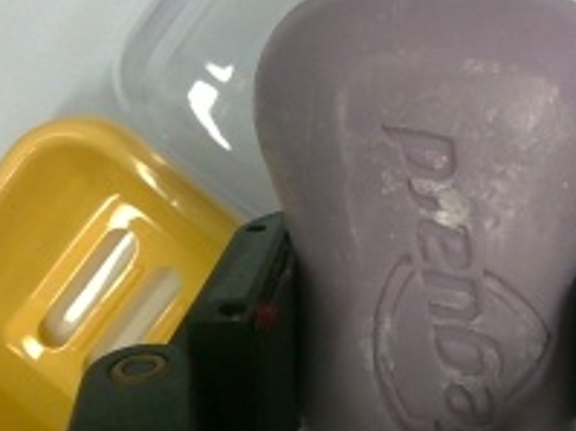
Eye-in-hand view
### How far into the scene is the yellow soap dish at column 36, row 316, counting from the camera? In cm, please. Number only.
19.9

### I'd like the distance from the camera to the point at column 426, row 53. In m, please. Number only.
0.067

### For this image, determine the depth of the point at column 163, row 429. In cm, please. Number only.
6.1

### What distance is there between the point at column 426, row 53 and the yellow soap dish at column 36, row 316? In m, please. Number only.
0.167

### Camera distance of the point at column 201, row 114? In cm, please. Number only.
20.1

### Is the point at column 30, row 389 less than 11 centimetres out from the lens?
No.

